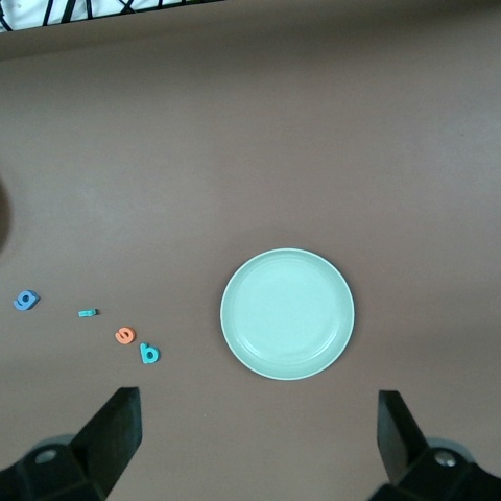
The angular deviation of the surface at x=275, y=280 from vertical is 89°.
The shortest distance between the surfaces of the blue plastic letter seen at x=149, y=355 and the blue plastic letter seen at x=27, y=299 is 171 mm.
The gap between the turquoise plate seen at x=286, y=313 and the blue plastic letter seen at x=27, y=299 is 285 mm.
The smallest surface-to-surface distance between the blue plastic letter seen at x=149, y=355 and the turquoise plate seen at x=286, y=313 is 109 mm.
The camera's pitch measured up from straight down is 7°.
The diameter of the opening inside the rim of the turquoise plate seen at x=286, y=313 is 187 mm.
